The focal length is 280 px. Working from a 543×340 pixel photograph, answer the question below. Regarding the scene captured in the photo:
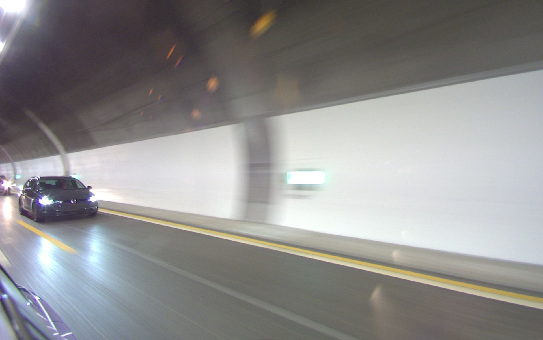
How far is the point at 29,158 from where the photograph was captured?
93.7ft

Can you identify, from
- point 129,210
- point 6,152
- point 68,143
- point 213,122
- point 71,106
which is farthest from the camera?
point 6,152

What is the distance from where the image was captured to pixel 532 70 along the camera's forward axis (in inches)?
175

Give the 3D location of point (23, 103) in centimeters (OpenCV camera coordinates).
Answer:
(-1624, -424, 1880)

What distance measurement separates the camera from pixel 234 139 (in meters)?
9.20

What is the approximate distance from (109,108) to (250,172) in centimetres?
891

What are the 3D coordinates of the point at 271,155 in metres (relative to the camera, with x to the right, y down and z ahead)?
(0.14, -0.39, 8.26)

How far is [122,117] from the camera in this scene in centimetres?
1325

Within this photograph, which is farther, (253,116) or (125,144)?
(125,144)

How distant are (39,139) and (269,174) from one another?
943 inches

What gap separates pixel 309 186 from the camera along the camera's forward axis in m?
7.39

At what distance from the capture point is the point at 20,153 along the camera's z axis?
2987 cm

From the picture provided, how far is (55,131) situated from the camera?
19.7 metres

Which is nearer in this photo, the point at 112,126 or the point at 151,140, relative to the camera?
the point at 151,140

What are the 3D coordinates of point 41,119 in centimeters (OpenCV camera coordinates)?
(-1565, -330, 1955)

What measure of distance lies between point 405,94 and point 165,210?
9366mm

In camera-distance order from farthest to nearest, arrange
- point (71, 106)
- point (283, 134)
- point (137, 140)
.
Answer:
point (71, 106) → point (137, 140) → point (283, 134)

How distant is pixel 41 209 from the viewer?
1007 cm

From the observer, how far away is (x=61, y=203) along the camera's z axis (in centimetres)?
1048

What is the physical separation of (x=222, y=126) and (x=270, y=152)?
2.14 m

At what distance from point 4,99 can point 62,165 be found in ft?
18.3

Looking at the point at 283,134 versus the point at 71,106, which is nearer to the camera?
the point at 283,134

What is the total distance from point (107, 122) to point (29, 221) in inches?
271
